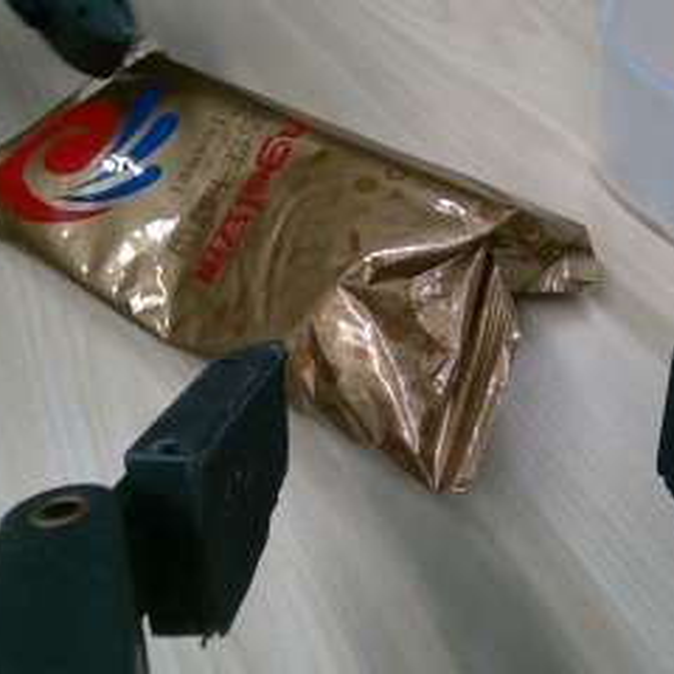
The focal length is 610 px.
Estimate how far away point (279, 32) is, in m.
0.25
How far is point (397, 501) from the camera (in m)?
0.15
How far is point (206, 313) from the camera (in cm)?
16.1
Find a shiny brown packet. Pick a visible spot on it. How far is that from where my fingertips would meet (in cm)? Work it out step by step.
Where the fingertips would meet: pixel (463, 372), depth ≈ 11.2 cm
Shiny brown packet: pixel (251, 228), depth ≈ 16.1 cm
Ahead = object depth − fingertip depth = 16.1 − 11.2 = 4.9 cm
Right of the fingertips ≈ -5.2 cm
Down from the fingertips ≈ -3.5 cm
Straight-line distance = √(ahead² + right² + down²) = √(4.9² + (-5.2)² + (-3.5)²) = 8.0 cm
